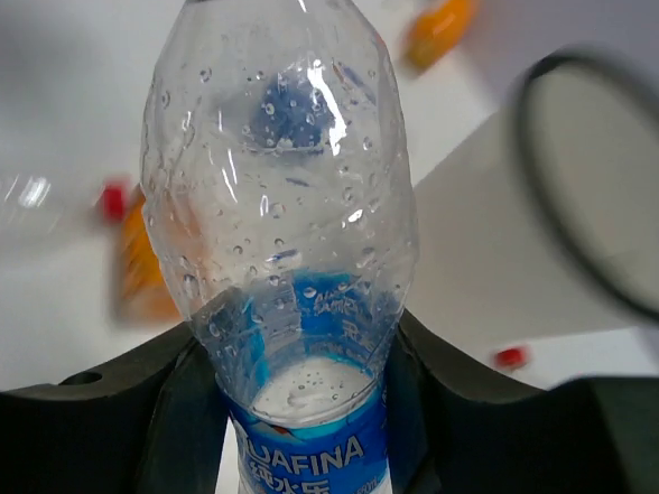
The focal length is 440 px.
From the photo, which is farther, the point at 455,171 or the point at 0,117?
the point at 0,117

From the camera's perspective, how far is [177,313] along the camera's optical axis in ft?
1.177

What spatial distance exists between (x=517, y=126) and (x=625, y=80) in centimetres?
12.3

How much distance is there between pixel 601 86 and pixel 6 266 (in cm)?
46.0

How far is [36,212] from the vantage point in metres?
0.346

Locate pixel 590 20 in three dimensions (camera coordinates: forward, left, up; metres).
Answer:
(0.519, -0.309, 0.269)

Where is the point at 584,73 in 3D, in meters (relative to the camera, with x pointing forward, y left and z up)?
(0.302, -0.176, 0.120)

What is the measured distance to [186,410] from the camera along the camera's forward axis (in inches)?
3.44

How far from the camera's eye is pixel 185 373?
86mm

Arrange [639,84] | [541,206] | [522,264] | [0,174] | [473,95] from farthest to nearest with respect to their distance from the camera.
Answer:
1. [473,95]
2. [0,174]
3. [639,84]
4. [522,264]
5. [541,206]

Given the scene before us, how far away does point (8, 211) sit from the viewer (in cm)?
33.8

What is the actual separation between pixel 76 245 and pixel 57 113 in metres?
0.122

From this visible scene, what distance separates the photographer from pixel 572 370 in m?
0.520

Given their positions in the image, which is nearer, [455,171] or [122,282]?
[455,171]

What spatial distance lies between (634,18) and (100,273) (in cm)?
60.6

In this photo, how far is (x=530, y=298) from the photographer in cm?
28.5

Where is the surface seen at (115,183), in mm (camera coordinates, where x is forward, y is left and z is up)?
(377, 185, 55)

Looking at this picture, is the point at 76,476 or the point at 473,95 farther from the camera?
the point at 473,95

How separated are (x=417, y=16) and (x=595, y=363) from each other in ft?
1.689

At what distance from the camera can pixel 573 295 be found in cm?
25.8

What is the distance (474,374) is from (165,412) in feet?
0.181

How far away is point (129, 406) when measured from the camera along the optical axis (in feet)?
0.202

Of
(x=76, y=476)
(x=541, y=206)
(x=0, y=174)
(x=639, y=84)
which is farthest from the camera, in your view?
(x=0, y=174)
